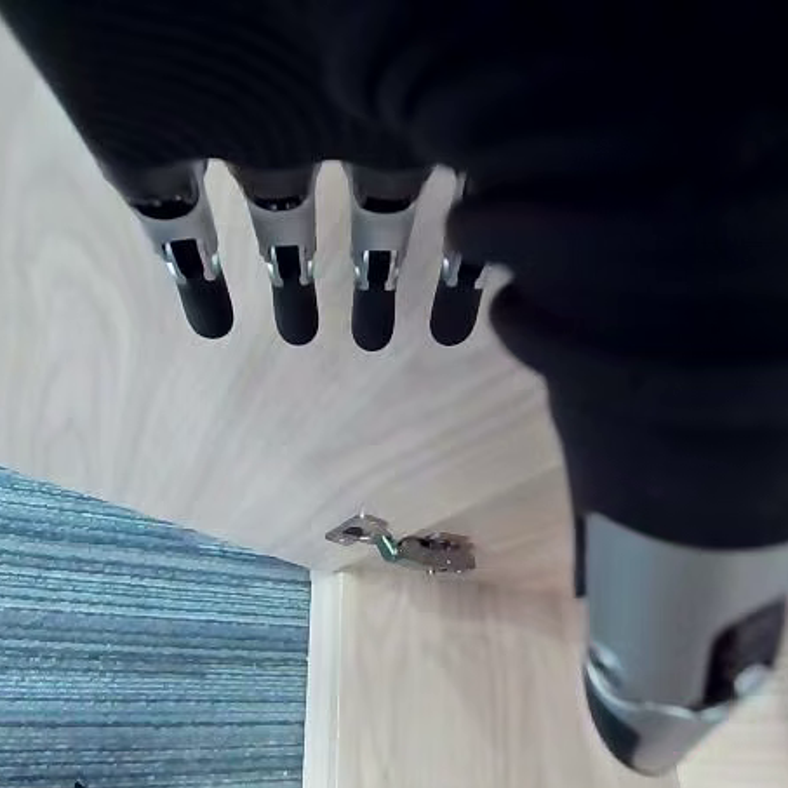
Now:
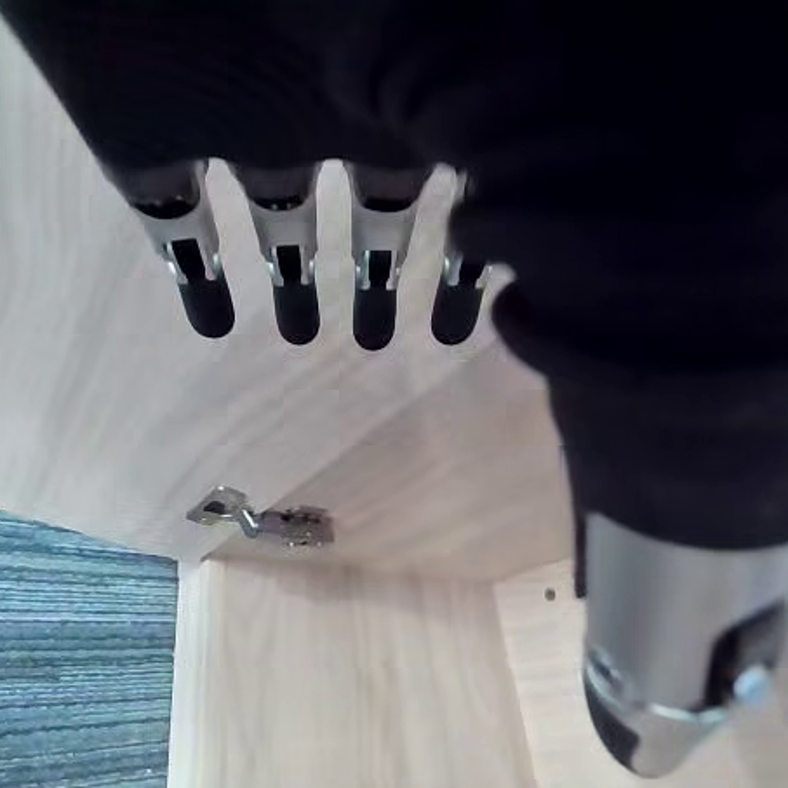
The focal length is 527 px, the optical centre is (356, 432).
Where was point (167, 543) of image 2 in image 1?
[305, 554]
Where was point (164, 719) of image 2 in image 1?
[298, 723]
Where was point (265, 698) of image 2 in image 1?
[398, 717]
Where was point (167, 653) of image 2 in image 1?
[301, 657]
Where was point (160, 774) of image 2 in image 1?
[296, 778]
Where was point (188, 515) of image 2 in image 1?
[327, 536]
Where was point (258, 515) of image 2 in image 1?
[397, 541]
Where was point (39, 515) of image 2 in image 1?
[188, 524]
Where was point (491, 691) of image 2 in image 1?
hidden
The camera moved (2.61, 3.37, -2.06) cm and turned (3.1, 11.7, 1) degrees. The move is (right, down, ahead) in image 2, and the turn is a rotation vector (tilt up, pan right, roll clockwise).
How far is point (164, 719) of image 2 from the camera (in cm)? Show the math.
In image 1: (298, 723)
Lens distortion: small
Without the rotation = (298, 723) rotated by (-3.1, -11.7, -1) degrees = (187, 778)
Parallax in y = 778 − 719 = 59 px
Pixels from centre = 778 − 432 = 346 px
Depth = (focal length × move down − pixels from centre × move ahead) ÷ parallax = (527 × 3.37 − 346 × (-2.06)) ÷ 59 = (1775.99 − (-712.76)) ÷ 59 = 2488.75 ÷ 59 = 42.2 cm
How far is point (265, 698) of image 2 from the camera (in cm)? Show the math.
In image 1: (398, 717)
Lens distortion: small
Without the rotation = (398, 717) rotated by (-3.1, -11.7, -1) degrees = (295, 756)
Parallax in y = 756 − 698 = 58 px
Pixels from centre = 756 − 432 = 324 px
Depth = (focal length × move down − pixels from centre × move ahead) ÷ parallax = (527 × 3.37 − 324 × (-2.06)) ÷ 58 = (1775.99 − (-667.44)) ÷ 58 = 2443.43 ÷ 58 = 42.1 cm
